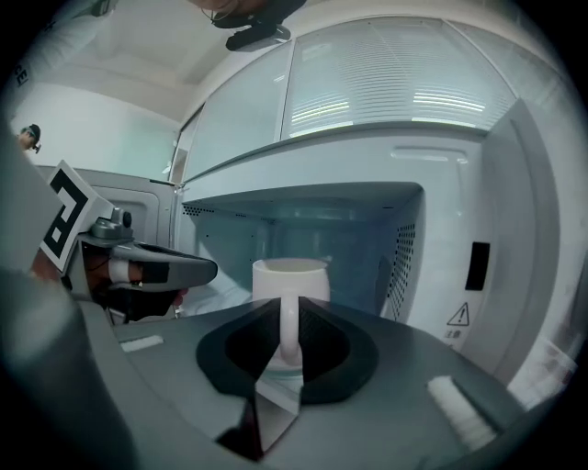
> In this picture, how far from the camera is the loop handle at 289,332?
0.090 meters.
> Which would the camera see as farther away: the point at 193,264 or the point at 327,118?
The point at 327,118.
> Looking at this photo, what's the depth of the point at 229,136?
0.751 meters.
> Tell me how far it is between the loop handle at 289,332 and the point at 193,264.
0.105 meters.
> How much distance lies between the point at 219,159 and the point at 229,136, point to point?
0.167 meters.
